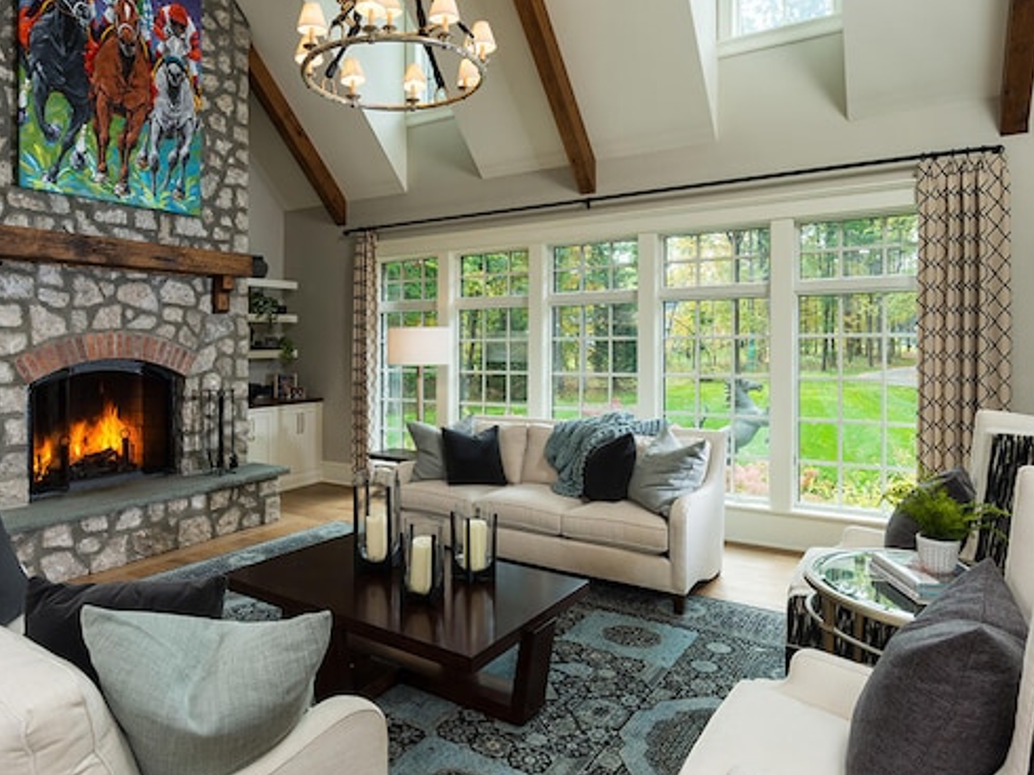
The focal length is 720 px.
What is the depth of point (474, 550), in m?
2.95
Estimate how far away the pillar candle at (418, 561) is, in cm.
272.3
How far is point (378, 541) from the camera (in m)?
3.04
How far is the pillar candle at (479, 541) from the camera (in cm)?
295.0
